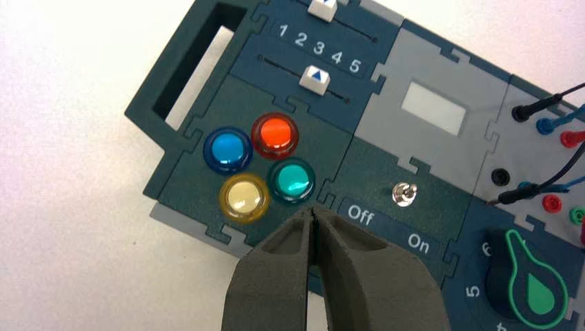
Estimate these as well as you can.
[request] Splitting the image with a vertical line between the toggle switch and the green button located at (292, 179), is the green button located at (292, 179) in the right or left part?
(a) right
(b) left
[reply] b
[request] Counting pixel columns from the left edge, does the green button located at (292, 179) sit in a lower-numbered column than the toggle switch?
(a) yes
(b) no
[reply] a
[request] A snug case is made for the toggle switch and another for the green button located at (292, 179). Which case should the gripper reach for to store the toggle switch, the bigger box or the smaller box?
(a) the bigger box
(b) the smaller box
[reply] b
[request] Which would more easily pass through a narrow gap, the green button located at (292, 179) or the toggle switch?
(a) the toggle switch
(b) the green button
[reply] a
